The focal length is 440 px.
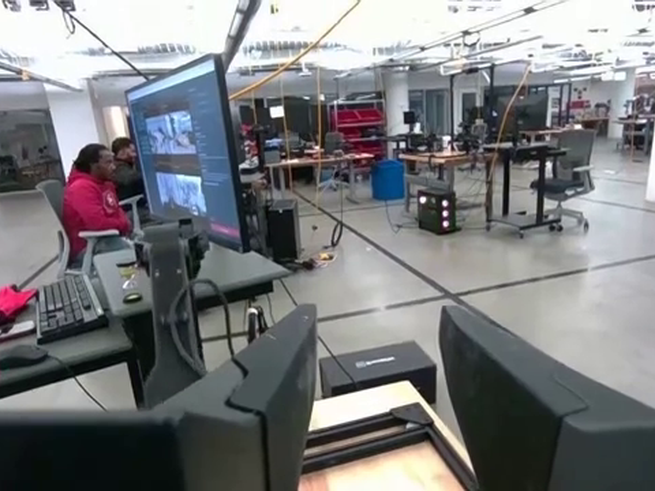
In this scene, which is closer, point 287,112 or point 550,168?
point 550,168

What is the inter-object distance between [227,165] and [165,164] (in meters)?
0.398

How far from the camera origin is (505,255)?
167.88 inches

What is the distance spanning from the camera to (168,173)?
127.3 cm

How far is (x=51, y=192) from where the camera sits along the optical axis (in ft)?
10.232

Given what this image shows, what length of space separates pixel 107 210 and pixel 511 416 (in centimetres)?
342.2

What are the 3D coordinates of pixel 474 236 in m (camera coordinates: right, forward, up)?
(1.649, 4.941, 0.099)

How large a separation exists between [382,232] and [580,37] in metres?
3.471

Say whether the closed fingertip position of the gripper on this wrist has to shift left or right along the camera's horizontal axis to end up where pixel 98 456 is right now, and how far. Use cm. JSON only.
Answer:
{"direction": "left", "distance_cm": 3.1}

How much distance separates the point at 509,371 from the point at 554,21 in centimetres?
659.1

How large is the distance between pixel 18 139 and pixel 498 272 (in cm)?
605.6

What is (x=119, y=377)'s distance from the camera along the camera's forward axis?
8.379ft

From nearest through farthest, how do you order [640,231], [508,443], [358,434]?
[508,443] → [358,434] → [640,231]

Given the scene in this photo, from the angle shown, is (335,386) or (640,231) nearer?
(335,386)

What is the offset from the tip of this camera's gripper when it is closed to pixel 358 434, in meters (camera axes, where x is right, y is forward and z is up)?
(0.041, 0.662, -0.311)

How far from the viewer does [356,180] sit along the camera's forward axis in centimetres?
678.6

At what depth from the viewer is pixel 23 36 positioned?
16.709 ft

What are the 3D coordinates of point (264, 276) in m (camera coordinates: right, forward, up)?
(-0.174, 1.230, -0.085)

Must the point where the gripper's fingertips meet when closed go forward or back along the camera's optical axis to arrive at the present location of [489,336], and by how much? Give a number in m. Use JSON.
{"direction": "back", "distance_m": 0.025}

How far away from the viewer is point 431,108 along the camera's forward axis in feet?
19.649

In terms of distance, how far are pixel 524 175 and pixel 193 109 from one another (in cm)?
593.1

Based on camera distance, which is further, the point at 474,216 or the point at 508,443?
the point at 474,216

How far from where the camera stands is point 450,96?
19.167 ft

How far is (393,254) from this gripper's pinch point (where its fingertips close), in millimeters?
4524

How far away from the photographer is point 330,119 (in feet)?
20.167

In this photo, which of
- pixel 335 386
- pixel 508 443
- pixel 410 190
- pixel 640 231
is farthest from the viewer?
pixel 410 190

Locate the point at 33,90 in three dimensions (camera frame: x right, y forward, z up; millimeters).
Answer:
(-3735, 5681, 1968)
